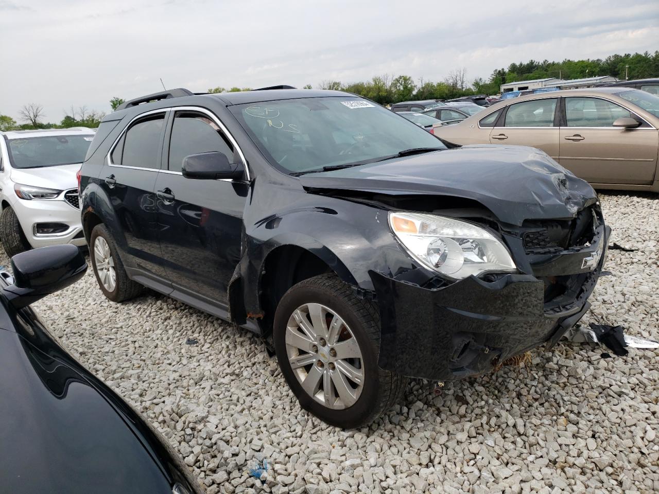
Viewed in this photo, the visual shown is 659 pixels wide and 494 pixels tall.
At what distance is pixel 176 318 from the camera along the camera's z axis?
4.63 m

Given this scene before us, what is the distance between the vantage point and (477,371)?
2361mm

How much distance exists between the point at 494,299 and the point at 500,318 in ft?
0.33

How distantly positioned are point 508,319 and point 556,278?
1.56 ft

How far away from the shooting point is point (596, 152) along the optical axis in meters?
7.28

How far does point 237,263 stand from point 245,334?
107 cm

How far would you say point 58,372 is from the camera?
180 cm

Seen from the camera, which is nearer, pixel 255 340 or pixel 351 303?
pixel 351 303

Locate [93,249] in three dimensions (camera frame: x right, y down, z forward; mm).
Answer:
(-2265, 22, 5148)

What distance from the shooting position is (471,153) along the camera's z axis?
3182 mm

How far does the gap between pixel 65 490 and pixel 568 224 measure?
2.36 metres

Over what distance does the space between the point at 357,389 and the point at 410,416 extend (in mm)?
473

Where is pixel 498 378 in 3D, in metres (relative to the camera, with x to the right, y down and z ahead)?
(1.00, 0.78, 3.16)

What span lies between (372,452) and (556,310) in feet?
3.70

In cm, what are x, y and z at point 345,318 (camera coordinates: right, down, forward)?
(8, 34, 252)

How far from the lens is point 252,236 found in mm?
2959

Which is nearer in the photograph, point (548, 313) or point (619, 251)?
point (548, 313)

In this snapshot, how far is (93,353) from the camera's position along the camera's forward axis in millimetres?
4184

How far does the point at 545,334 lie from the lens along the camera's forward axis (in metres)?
2.50

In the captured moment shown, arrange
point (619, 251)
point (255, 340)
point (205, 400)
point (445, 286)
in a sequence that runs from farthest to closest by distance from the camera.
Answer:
1. point (619, 251)
2. point (255, 340)
3. point (205, 400)
4. point (445, 286)

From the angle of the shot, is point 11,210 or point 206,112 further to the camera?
point 11,210

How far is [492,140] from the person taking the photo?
8.25 metres

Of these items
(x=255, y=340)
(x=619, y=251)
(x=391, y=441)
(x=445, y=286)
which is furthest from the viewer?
(x=619, y=251)
